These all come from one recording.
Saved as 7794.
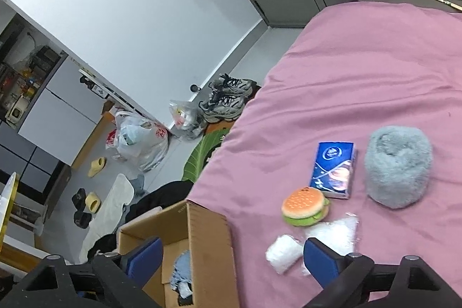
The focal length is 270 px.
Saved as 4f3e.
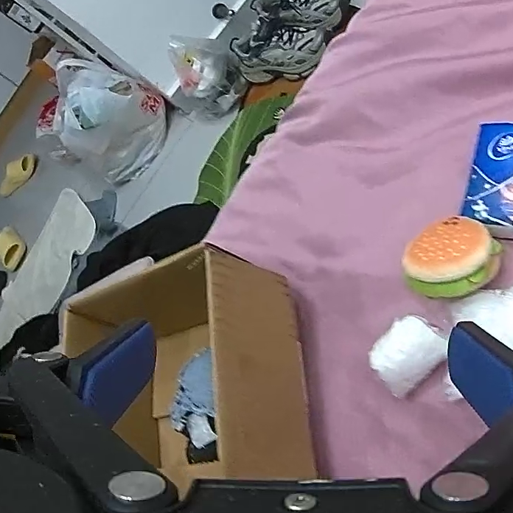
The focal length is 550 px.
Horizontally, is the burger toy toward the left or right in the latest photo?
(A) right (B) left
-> A
